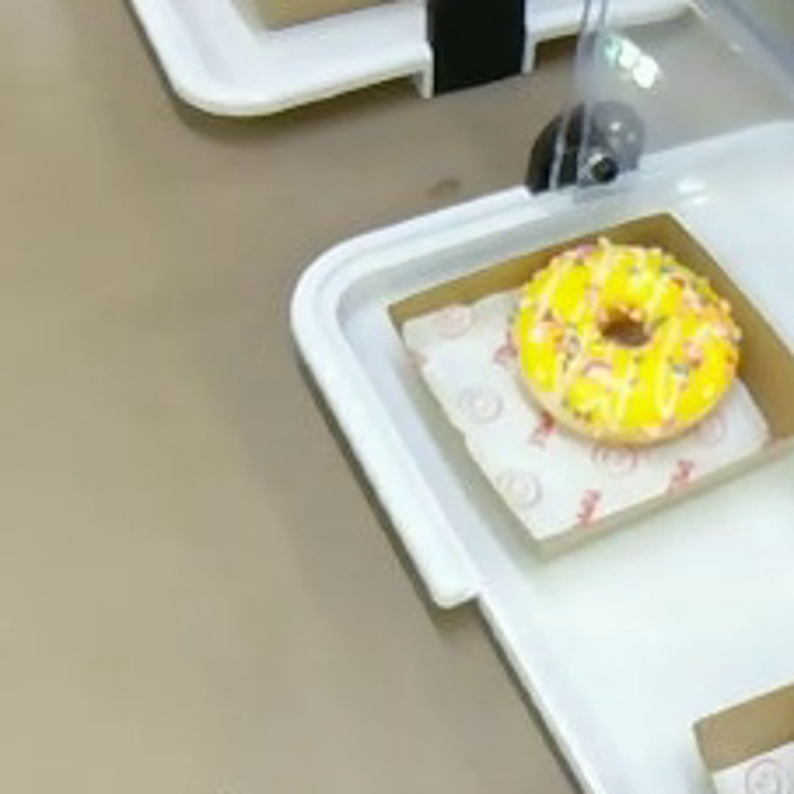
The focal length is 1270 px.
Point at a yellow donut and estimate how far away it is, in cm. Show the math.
Position in the image: (627, 348)
Opposite edges: (545, 265), (699, 419)
Apparent span = sqrt((699 - 545)^2 + (419 - 265)^2) = 218 px
True span: about 9.4 cm
Depth = focal length * true span / apparent span = 1270 * 9.4 / 218 = 54.8 cm
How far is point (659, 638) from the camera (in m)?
0.477
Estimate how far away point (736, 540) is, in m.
0.504
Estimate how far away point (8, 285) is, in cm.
54.3
